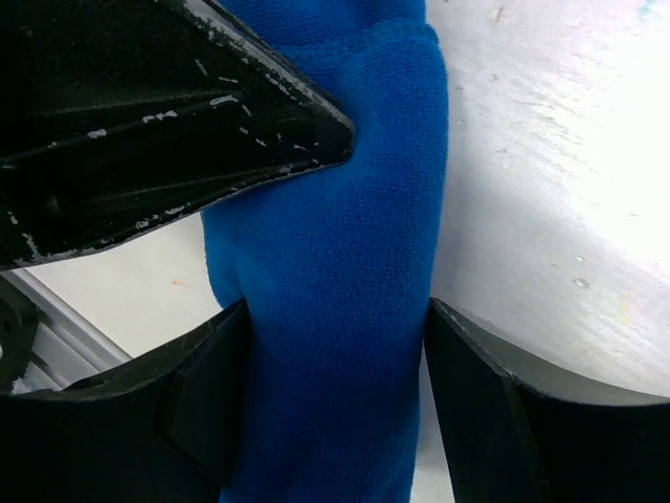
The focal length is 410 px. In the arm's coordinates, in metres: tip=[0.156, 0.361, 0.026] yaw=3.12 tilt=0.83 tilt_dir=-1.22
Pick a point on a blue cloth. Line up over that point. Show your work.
Blue cloth: at (327, 250)
Where the gripper would land: (339, 307)
Offset right in the picture ≈ 0.008 m, after correcting for the viewing angle (in raw pixels, the point is left of the landing spot)
Offset up in the picture ≈ 0.024 m
Picture right, in the arm's axes = (cos(yaw), sin(yaw)) = (cos(3.12), sin(3.12)) = (-1.000, 0.022)
Picture up, in the arm's axes = (-sin(yaw), cos(yaw)) = (-0.022, -1.000)
Move = offset right · picture right + offset up · picture up = 0.008 · (-1.000, 0.022) + 0.024 · (-0.022, -1.000) = (-0.009, -0.024) m
Goal = tip + move = (0.156, 0.361) + (-0.009, -0.024) = (0.147, 0.337) m
Length of the move = √((-0.009)² + (-0.024)²) = 0.026 m
Lined up to begin with (within 0.02 m)? 0.026 ≥ 0.02, so no
